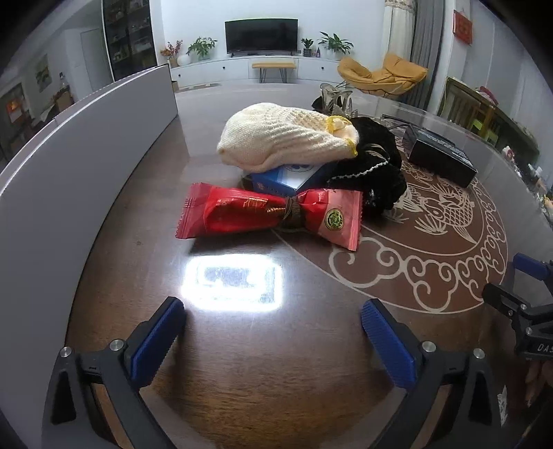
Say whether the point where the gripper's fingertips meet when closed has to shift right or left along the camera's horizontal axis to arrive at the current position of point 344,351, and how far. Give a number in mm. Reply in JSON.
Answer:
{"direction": "right", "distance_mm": 42}

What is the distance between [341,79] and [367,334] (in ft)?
9.430

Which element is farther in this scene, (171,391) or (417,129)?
(417,129)

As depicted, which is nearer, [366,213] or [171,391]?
[171,391]

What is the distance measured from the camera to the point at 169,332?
9.2 cm

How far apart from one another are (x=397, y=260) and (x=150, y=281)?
18.0 centimetres

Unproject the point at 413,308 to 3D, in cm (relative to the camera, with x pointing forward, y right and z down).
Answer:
(11.6, 9.6, 4.7)

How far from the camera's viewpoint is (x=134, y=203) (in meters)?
0.178

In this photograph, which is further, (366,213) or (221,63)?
(221,63)

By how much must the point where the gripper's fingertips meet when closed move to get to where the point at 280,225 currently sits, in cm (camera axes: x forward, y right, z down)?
(1.8, 0.7, -4.5)

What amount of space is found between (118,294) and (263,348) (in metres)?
0.111

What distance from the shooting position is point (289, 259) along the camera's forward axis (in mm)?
141

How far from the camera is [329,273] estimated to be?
134 mm

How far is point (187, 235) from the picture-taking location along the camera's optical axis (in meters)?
0.140

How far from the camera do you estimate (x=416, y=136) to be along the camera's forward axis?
0.199 metres

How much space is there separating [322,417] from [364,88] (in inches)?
81.45

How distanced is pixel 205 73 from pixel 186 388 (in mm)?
2973

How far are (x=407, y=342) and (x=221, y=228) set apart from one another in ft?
0.413

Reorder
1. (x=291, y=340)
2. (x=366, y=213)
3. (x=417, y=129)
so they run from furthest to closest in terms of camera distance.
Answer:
(x=417, y=129) → (x=366, y=213) → (x=291, y=340)

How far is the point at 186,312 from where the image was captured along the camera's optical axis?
120 millimetres

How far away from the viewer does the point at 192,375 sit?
97 mm

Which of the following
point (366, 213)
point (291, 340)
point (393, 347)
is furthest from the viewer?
point (366, 213)

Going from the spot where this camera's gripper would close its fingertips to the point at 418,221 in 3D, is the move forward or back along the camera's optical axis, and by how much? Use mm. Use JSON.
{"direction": "forward", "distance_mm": 31}

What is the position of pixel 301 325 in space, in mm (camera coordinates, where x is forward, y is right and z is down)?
(116, 17, 50)

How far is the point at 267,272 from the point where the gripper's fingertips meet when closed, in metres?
0.015

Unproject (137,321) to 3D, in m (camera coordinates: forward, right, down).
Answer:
(0.114, -0.089, 0.054)

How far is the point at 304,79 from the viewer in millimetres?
2038
